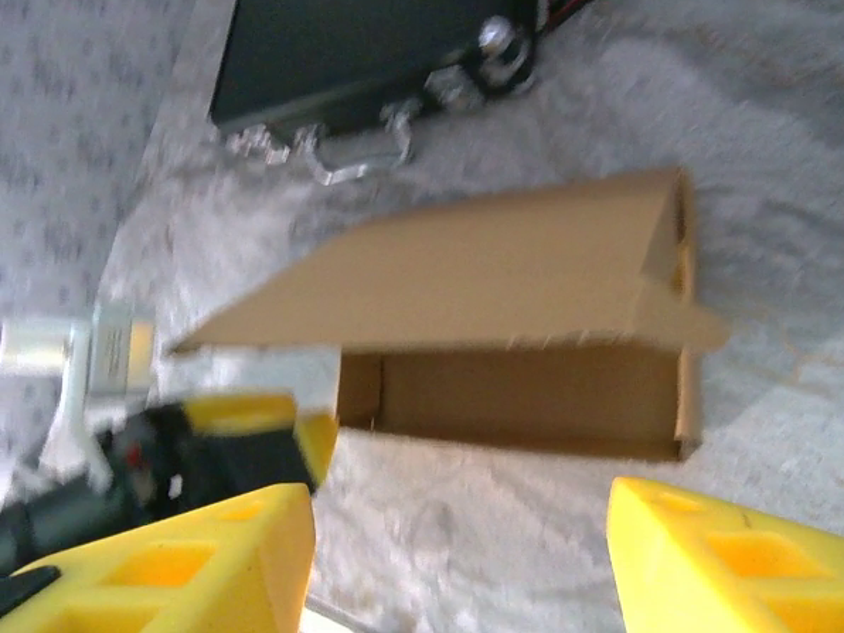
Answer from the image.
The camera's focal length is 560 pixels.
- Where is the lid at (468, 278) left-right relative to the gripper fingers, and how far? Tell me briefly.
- About 0.5 cm to the right.
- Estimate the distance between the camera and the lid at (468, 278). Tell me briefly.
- Looks like 22.6 cm.
